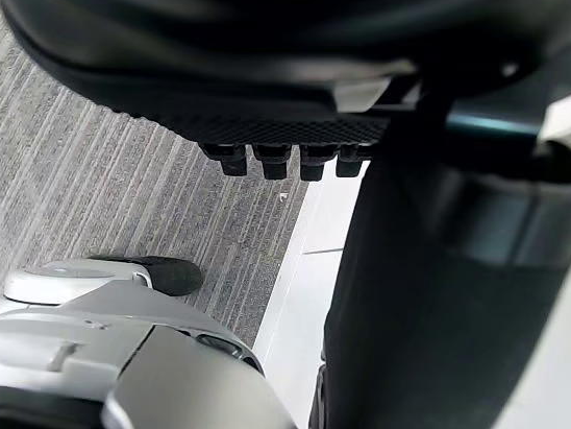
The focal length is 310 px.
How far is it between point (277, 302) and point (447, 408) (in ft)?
1.777

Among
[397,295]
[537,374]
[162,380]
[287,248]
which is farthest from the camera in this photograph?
[287,248]

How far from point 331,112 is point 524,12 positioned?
0.096 feet

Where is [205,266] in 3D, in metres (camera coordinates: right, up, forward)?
(-0.152, -0.099, 0.586)

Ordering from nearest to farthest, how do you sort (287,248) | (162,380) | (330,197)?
(162,380)
(330,197)
(287,248)

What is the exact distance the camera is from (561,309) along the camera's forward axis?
16.0cm

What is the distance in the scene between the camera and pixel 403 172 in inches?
1.87

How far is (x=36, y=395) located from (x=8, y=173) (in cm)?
60.6

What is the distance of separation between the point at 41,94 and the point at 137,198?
0.750 feet

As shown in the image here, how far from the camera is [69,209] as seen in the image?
1.726ft

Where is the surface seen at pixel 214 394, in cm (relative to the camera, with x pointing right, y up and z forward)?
(-1.9, -4.6, 7.8)

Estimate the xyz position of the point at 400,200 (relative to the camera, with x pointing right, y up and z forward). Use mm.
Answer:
(18, 2, 47)

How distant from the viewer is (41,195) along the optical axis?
1.693 ft

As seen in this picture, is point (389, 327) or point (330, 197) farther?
point (330, 197)

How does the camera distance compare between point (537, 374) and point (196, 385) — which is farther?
point (537, 374)

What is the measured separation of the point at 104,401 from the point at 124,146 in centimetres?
58.5

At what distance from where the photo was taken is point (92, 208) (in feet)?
1.761

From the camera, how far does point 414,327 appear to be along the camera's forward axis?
4.6 centimetres

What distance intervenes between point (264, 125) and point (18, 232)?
1.998 feet

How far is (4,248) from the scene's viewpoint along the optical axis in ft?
1.617

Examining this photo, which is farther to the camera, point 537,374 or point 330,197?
point 330,197

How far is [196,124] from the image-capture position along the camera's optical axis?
7.0cm

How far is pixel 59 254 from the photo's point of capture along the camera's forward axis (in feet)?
1.693
